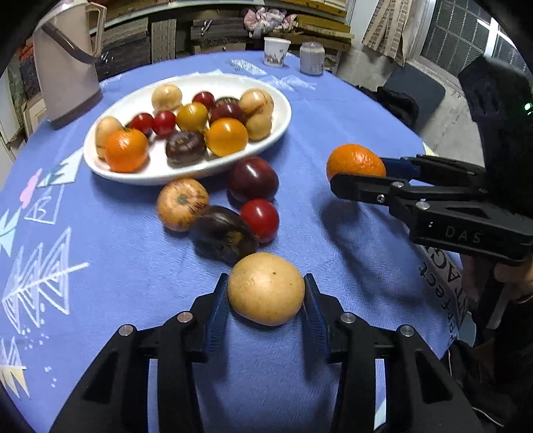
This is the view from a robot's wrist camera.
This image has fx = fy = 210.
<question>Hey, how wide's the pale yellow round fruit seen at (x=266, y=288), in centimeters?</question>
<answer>4.3 cm</answer>
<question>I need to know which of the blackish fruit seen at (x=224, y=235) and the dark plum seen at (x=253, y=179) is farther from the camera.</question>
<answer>the dark plum</answer>
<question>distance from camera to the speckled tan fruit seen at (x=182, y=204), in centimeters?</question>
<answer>13.3 cm</answer>
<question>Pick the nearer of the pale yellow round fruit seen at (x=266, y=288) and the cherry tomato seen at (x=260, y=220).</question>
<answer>the pale yellow round fruit</answer>
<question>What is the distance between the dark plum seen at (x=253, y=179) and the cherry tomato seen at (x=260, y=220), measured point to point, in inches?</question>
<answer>1.3 in</answer>
